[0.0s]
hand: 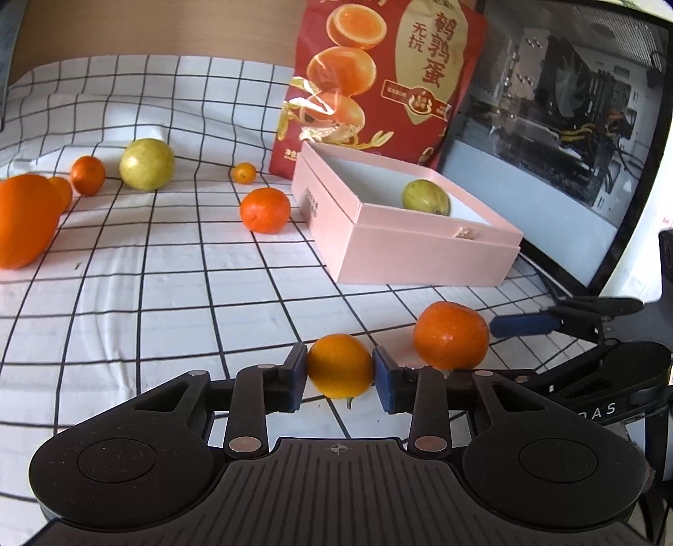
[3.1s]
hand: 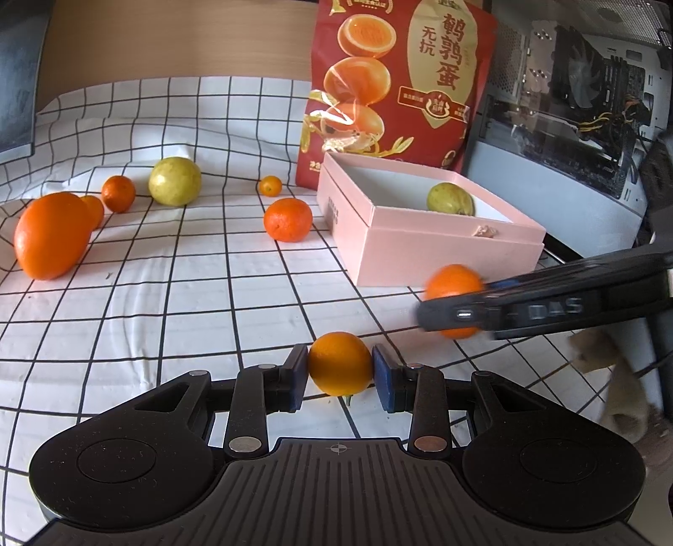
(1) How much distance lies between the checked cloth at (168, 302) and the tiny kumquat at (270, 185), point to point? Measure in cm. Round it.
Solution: approx. 24 centimetres
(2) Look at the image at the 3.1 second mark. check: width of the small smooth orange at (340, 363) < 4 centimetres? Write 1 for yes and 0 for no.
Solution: 1
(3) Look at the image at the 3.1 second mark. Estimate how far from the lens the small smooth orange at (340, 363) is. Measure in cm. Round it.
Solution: approx. 13 centimetres
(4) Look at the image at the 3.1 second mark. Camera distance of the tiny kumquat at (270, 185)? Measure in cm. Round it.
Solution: approx. 39 centimetres
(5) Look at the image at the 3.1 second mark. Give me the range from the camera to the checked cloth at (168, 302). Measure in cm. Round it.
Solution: approx. 20 centimetres
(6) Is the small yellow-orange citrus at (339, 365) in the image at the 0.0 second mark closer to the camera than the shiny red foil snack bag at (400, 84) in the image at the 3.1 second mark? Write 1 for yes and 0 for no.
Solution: 1
